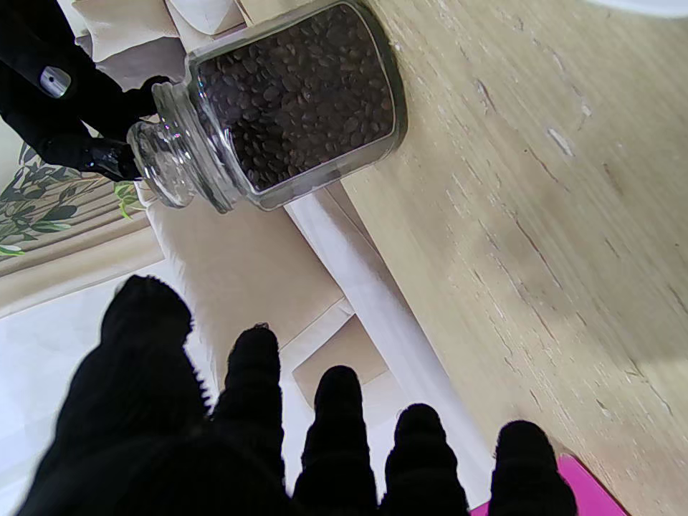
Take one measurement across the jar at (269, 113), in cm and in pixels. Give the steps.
True size ≈ 17.1 cm
Endpoints: (138, 166), (395, 64)
Apparent size = √((395 − 138)² + (166 − 64)²) = 277 px
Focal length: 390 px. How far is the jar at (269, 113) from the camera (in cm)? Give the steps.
Distance = focal length × true size ÷ apparent size = 390 × 17.1 ÷ 277 = 24.1 cm
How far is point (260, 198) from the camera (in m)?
0.259
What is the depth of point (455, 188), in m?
0.279
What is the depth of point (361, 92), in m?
0.251
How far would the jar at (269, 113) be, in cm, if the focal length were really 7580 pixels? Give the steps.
Distance = focal length × true size ÷ apparent size = 7580 × 17.1 ÷ 277 = 467.9 cm
